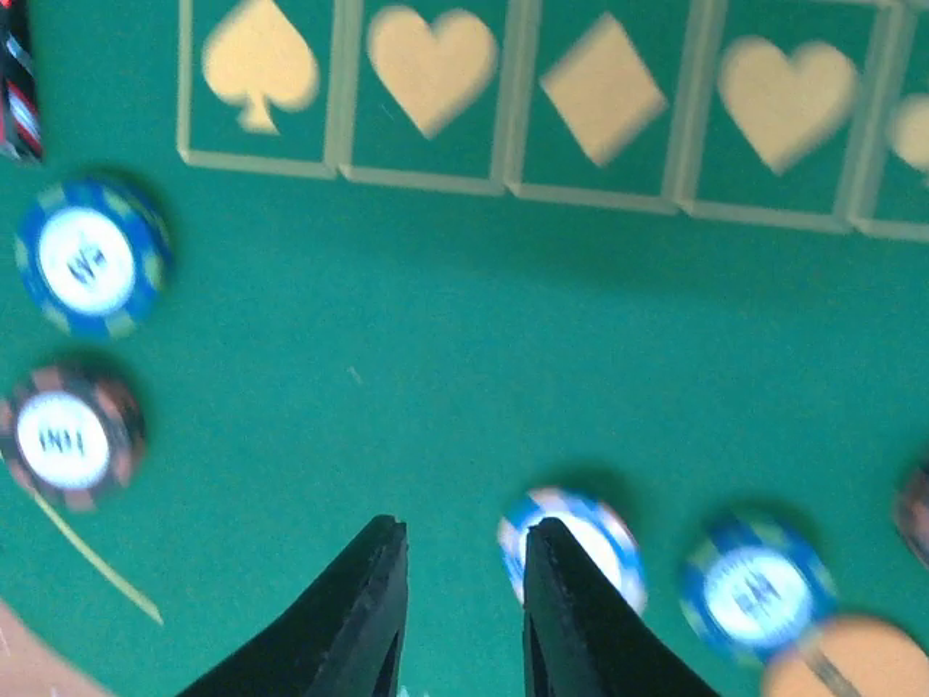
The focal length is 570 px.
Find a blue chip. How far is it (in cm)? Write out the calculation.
Position in the image: (95, 260)
Endpoints: (58, 323), (127, 186)
Span in pixels = sqrt((127 - 58)^2 + (323 - 186)^2) = 153 px
Actual span ≈ 4.2 cm
Distance from the camera = focal length * actual span / span in pixels = 570 * 4.2 / 153 = 15.6 cm
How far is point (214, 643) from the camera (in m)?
0.182
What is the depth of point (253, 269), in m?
0.159
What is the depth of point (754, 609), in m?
0.157
